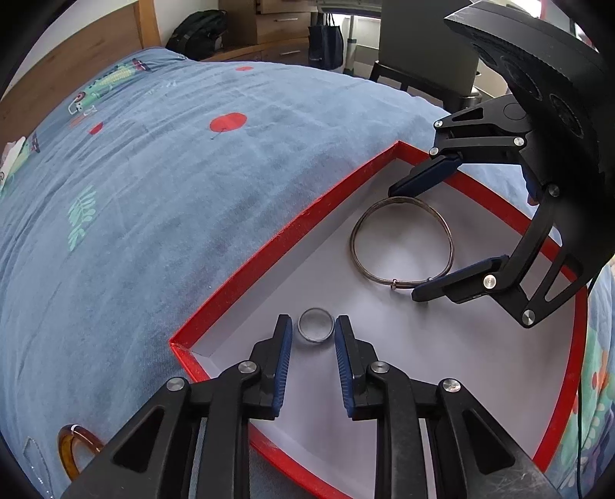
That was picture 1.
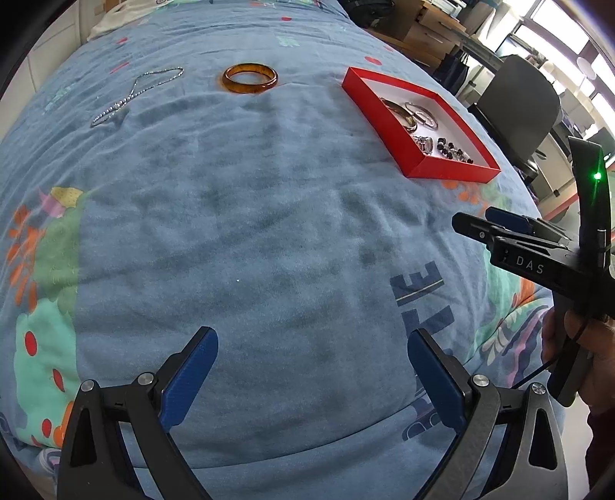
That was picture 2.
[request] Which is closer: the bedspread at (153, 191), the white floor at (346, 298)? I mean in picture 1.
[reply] white floor
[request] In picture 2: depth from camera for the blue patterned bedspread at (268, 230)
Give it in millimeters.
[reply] 177
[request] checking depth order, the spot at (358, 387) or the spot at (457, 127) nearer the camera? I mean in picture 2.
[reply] spot at (358, 387)
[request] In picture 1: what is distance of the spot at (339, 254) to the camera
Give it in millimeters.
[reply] 144
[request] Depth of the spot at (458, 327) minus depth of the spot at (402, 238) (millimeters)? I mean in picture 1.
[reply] -30
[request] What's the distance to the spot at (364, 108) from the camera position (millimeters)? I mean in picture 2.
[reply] 258
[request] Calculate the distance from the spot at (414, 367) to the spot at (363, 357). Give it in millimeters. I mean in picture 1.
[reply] 49
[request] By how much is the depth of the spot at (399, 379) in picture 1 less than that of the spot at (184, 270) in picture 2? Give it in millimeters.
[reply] 84
